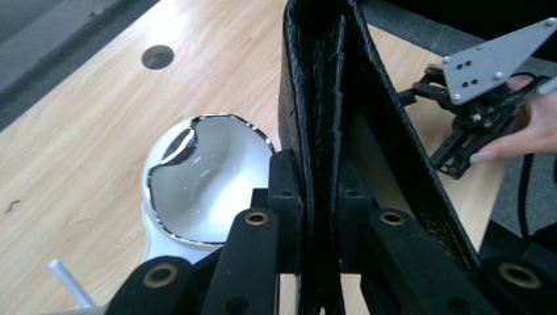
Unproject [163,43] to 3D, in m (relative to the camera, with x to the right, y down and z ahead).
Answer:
(-0.183, -0.182, 0.455)

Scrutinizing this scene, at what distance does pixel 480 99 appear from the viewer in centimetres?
27.9

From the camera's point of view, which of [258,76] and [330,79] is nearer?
[330,79]

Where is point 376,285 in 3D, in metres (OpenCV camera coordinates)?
(0.025, 0.032, 0.070)

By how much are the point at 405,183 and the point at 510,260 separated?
42mm

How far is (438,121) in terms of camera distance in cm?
40.4

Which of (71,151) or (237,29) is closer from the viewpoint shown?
(71,151)

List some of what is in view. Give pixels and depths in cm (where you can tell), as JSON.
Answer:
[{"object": "wallet", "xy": [329, 99], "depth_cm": 9.1}, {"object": "short white rod", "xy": [70, 281]}]

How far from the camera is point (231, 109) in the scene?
405 mm

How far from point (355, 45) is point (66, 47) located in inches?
61.52

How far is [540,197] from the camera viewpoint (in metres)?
1.05

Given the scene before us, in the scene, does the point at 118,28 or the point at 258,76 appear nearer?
the point at 258,76

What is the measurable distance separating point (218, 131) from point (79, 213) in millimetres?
204

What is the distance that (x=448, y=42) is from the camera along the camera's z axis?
4.313 ft

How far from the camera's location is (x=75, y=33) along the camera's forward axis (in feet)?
4.21

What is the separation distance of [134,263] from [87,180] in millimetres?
127

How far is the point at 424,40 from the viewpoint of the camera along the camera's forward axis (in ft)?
4.33

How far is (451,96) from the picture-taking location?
281 mm
